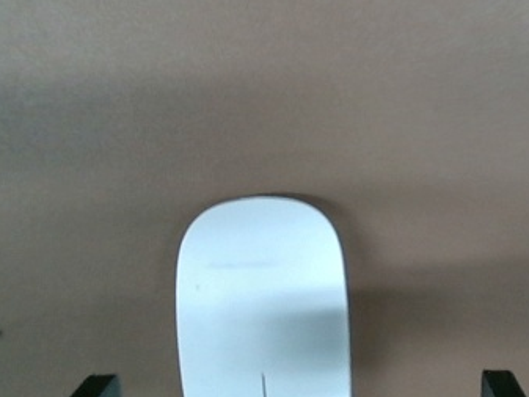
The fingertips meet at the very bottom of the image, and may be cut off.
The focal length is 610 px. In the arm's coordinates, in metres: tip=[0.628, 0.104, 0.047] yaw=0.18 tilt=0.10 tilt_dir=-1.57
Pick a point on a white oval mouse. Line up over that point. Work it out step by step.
White oval mouse: at (262, 289)
Where the gripper would land: (315, 304)
Offset right in the picture ≈ -0.019 m
Offset up in the picture ≈ 0.006 m
Picture right, in the arm's axes = (cos(yaw), sin(yaw)) = (cos(0.18), sin(0.18)) = (0.984, 0.179)
Picture up, in the arm's axes = (-sin(yaw), cos(yaw)) = (-0.179, 0.984)
Move = offset right × picture right + offset up × picture up = -0.019 × (0.984, 0.179) + 0.006 × (-0.179, 0.984) = (-0.020, 0.003) m
Target = tip + move = (0.628, 0.104) + (-0.020, 0.003) = (0.608, 0.107) m
Length of the move = √((-0.020)² + 0.003²) = 0.02022 m
Lined up already (within 0.02 m)? 0.02022 ≥ 0.02, so no
